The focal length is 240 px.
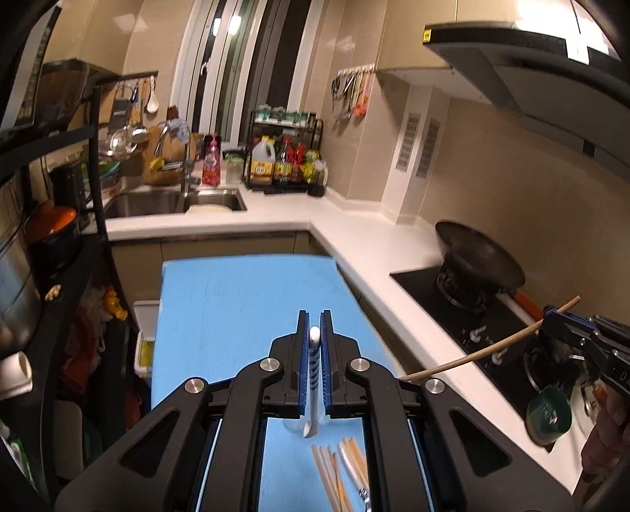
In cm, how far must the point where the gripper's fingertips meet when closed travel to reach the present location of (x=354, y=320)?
49.6

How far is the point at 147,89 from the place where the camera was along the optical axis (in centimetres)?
79.3

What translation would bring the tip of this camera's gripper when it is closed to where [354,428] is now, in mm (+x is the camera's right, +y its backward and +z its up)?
(71, -219, -274)

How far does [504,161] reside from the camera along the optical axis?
2.284 ft

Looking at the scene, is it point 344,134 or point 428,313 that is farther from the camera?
point 344,134

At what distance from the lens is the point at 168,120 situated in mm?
956

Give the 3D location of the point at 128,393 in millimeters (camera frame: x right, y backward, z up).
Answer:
(-675, -573, -499)

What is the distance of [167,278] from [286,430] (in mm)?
504

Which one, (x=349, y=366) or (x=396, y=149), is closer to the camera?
(x=349, y=366)

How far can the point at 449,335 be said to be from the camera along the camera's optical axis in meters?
0.520

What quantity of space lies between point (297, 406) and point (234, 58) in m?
1.561

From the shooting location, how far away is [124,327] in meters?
0.722

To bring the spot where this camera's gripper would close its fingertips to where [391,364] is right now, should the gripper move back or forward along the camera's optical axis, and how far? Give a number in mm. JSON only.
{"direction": "forward", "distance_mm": 360}

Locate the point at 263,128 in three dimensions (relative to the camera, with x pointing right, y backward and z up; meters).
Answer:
(-0.273, -1.139, 0.673)

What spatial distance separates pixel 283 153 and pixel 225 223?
1.900ft

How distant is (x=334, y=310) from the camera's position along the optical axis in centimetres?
61.5

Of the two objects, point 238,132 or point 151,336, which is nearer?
point 151,336

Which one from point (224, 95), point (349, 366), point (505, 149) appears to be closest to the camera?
point (349, 366)

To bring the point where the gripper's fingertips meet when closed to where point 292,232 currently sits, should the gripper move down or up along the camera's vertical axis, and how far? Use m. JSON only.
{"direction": "up", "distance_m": 0.127}

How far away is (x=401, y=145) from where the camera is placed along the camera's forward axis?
3.401 feet

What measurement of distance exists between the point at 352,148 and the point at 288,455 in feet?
3.746

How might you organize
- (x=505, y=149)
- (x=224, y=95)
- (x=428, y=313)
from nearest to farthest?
(x=428, y=313) < (x=505, y=149) < (x=224, y=95)

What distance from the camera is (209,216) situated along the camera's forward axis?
33.99 inches

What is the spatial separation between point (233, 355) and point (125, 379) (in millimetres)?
555

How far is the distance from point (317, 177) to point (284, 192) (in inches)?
7.71

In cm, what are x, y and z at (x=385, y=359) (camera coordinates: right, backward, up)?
(16.0, -50.0, -23.5)

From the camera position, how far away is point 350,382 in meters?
0.072
